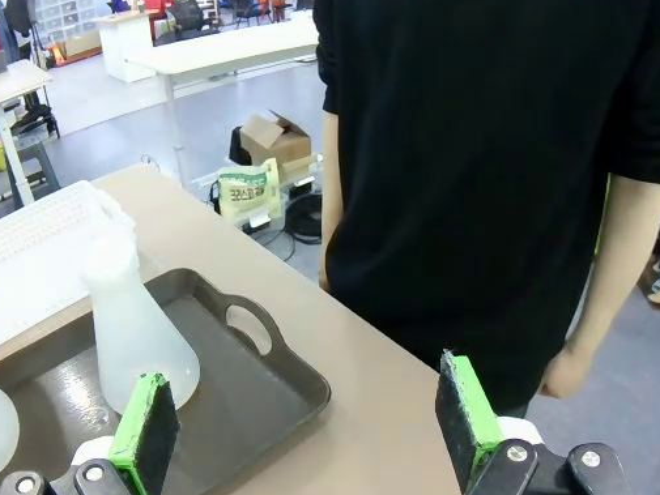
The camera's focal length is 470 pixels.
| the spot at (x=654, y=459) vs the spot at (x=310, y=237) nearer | the spot at (x=654, y=459) |
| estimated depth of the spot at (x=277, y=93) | 4.11 meters |
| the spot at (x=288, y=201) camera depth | 2.35 meters |
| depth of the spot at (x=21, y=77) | 1.93 meters |
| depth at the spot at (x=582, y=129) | 0.34 meters |
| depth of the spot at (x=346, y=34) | 0.44 meters |
